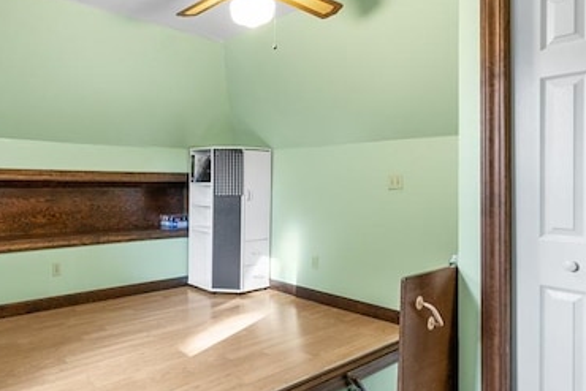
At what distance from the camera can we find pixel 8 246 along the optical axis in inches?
137

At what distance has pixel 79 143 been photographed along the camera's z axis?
3.92 m

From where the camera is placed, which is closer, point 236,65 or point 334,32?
point 334,32

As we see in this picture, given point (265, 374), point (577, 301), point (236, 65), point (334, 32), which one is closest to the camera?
point (577, 301)

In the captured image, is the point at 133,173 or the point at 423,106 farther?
the point at 133,173

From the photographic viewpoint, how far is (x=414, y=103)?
351 centimetres

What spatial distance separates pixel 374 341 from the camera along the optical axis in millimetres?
3434

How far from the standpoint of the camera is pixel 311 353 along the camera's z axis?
312 cm

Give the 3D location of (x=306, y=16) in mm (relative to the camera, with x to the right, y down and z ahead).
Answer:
(77, -1347, 3319)

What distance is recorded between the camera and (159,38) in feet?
11.5

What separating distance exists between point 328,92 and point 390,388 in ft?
7.51

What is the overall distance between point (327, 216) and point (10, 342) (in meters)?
2.88

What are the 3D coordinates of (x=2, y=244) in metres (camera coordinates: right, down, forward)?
(-2.51, 0.43, 3.46)

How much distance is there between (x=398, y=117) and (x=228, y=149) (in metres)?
1.67

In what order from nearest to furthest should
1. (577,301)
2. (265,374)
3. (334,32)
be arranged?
(577,301) < (265,374) < (334,32)

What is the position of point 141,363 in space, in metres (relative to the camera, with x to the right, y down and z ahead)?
(-0.99, 1.08, 2.76)

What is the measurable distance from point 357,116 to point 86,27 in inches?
90.5

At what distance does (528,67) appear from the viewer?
1.99 m

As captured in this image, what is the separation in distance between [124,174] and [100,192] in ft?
1.24

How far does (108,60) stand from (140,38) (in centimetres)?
32

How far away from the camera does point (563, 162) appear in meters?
1.94

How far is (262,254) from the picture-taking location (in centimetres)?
472

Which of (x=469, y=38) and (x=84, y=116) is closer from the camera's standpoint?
(x=469, y=38)
